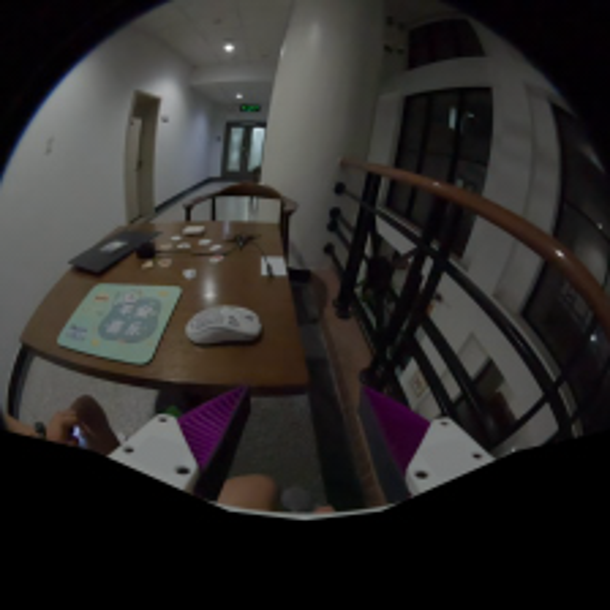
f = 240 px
1. Locate the mouse with one point.
(224,325)
2. How far is the railing near (409,273) from where the picture was taken in m? Round it. Leave out the unit.
0.78
3. Is a wooden table in the frame?
yep
